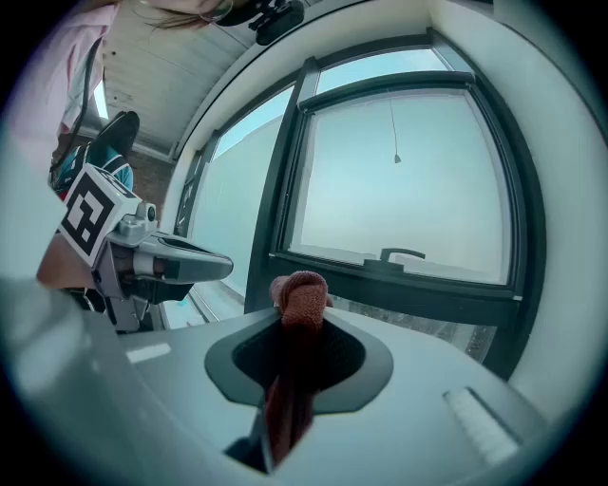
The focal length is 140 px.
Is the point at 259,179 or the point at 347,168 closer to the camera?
the point at 347,168

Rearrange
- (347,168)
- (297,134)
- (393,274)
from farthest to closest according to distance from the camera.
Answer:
(297,134) > (347,168) > (393,274)

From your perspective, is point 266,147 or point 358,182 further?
point 266,147

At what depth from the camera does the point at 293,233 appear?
2.117 ft

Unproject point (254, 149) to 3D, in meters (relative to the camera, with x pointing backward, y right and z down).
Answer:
(-0.967, -0.386, -0.680)

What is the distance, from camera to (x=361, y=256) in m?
0.474

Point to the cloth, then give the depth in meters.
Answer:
(301,296), 0.085 meters

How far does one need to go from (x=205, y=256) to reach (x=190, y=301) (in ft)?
5.096

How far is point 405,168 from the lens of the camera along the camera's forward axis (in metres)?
0.421

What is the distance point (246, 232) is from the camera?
2.827 feet

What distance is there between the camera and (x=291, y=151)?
608mm

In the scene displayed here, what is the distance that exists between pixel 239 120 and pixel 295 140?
53.05 inches

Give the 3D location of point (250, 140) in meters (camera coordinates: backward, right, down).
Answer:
(-1.033, -0.455, -0.819)

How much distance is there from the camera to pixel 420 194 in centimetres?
39.1

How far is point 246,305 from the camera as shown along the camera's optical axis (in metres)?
0.602

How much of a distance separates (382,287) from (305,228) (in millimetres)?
377

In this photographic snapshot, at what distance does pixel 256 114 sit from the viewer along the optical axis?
42.79 inches

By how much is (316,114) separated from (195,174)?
1.902m
